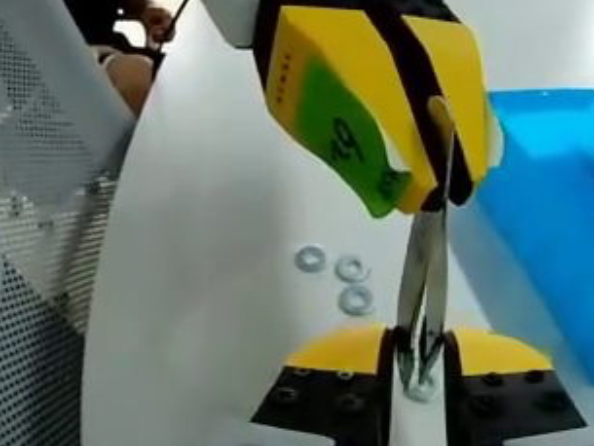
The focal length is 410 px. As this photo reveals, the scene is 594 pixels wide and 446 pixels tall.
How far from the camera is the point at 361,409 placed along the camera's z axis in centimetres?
7.7

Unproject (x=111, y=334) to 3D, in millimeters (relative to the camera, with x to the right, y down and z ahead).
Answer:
(-89, 54, 175)

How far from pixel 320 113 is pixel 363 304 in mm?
110

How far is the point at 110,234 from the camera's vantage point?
217 millimetres

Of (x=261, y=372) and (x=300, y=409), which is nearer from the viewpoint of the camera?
(x=300, y=409)

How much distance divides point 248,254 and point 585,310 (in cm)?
15.6

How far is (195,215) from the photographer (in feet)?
0.74

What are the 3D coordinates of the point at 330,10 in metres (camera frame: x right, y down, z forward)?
(0.006, -0.050, 0.089)

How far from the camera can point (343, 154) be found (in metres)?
0.09

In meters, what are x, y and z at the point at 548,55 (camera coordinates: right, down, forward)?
(0.272, -0.182, 0.364)

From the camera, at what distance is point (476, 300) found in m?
0.17

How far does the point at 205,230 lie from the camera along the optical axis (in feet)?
0.71

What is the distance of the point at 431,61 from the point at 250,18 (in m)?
0.05

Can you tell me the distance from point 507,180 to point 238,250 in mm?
138

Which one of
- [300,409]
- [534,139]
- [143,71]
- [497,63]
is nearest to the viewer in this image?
[300,409]

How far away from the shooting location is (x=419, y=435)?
137mm

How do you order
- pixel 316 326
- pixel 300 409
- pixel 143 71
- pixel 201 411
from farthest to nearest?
pixel 143 71
pixel 316 326
pixel 201 411
pixel 300 409

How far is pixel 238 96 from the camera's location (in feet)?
1.03

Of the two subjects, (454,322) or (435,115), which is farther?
(454,322)

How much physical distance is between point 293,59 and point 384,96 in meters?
0.03

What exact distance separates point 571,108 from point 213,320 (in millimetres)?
240

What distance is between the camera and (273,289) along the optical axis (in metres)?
0.19

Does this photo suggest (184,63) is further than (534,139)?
Yes
